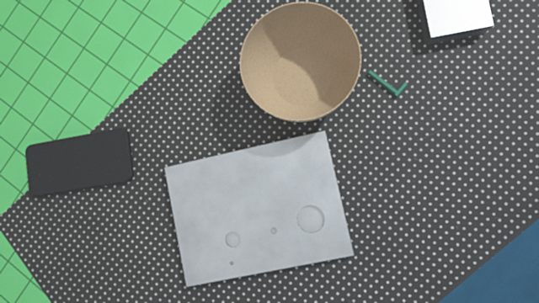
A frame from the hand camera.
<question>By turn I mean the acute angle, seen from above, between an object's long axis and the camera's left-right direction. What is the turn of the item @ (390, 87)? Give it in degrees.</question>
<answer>Approximately 41°.</answer>
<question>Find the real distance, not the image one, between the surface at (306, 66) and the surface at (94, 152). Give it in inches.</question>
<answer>Approximately 11 in.</answer>
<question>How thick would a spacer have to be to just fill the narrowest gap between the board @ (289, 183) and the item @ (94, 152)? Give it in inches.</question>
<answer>Approximately 2 in.</answer>
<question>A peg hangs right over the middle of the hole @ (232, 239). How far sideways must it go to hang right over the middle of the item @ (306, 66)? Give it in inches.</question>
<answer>Approximately 8 in.</answer>
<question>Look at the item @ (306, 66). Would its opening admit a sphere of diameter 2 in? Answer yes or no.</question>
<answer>Yes.</answer>
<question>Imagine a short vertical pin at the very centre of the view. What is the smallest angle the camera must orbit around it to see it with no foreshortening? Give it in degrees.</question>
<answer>Approximately 81°.</answer>
